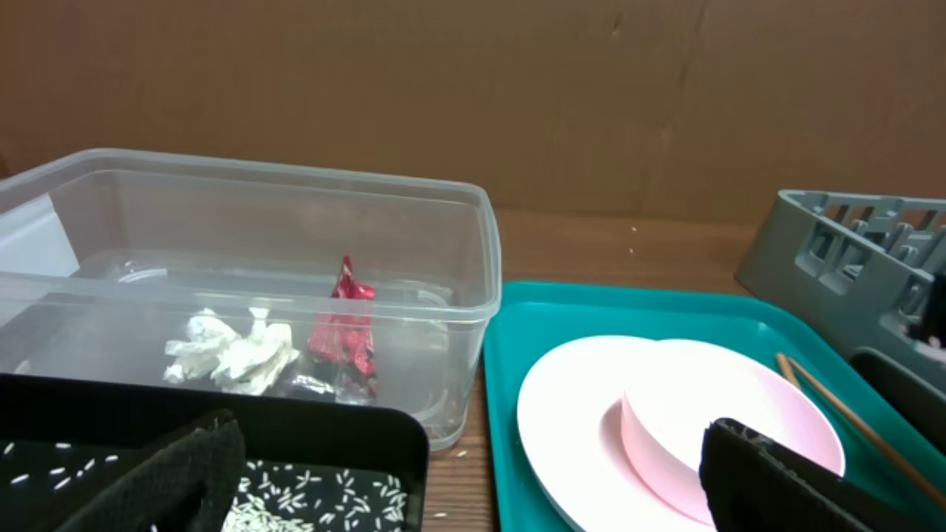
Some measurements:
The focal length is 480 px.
(1) need to line the fingers up with the chopstick at (868,430), which way, left or right? Answer in a sentence.
Solution: I'd say right.
(2) Quick check: fingertips to the chopstick at (868,430), along the approach axis, how far? Tell me briefly.
Solution: Close to 7.3in.
